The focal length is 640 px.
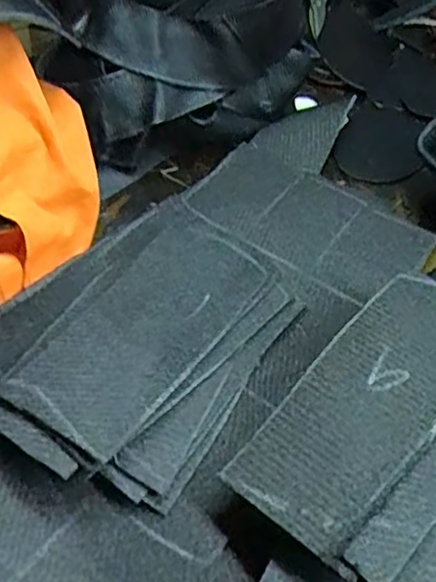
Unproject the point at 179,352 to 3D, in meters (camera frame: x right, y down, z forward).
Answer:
(-0.023, 0.036, 0.380)

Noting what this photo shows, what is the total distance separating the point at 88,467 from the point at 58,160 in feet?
0.582

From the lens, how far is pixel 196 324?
396mm

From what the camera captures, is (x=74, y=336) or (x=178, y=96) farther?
(x=178, y=96)

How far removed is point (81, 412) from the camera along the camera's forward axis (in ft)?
1.123

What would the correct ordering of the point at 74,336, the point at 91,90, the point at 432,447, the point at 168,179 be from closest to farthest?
the point at 432,447
the point at 74,336
the point at 91,90
the point at 168,179

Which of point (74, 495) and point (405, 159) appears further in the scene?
point (405, 159)

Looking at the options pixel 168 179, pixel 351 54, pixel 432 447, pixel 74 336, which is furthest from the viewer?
pixel 351 54

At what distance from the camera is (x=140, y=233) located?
0.459m

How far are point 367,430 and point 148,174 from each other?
31.2cm

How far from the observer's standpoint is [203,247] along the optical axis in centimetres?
43.0

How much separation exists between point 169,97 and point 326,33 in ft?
0.944

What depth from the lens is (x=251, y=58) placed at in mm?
531

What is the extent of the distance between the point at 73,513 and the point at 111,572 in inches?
1.46

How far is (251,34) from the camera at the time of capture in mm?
509

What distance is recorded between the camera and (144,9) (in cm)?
49.1

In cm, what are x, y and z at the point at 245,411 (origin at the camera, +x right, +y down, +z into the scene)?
(1.7, 7.3, 39.7)

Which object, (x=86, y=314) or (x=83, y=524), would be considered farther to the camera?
(x=86, y=314)

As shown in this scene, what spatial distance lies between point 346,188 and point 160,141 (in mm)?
165

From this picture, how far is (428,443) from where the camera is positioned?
327 millimetres

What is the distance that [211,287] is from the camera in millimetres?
415

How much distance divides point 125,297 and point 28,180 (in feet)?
0.302

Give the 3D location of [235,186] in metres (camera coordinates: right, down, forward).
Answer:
(0.014, -0.087, 0.524)
